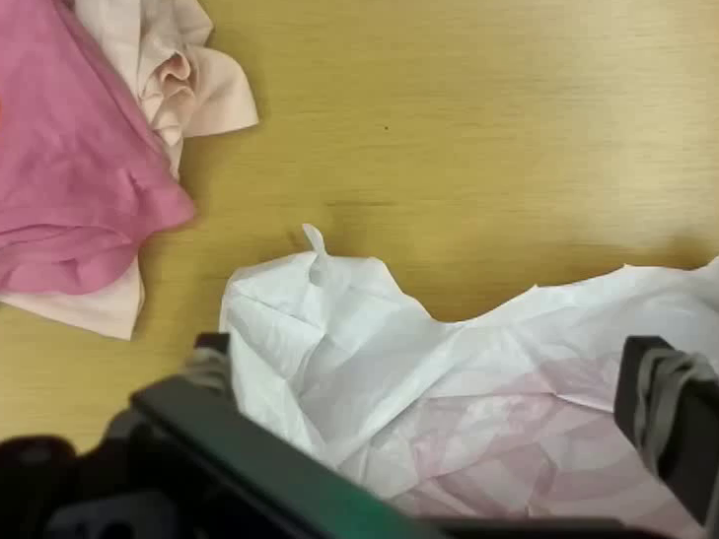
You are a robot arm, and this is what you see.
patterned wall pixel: not in this picture
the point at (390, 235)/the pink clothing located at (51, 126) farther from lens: the point at (390, 235)
